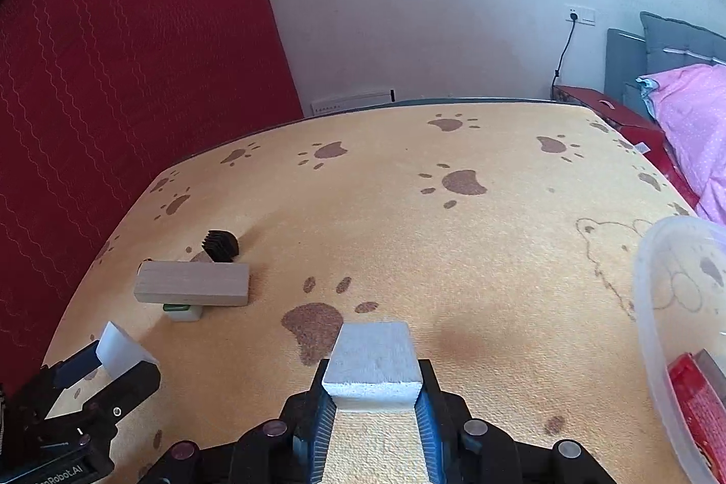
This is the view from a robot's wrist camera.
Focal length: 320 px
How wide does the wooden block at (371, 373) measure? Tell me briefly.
3.1 centimetres, roughly.

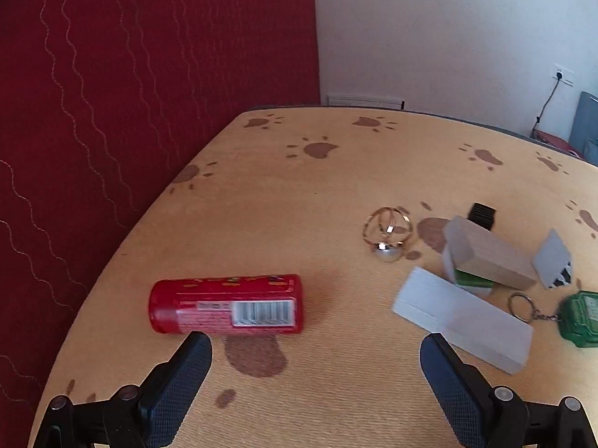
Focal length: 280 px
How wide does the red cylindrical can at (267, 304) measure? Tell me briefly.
3.1 centimetres, roughly.

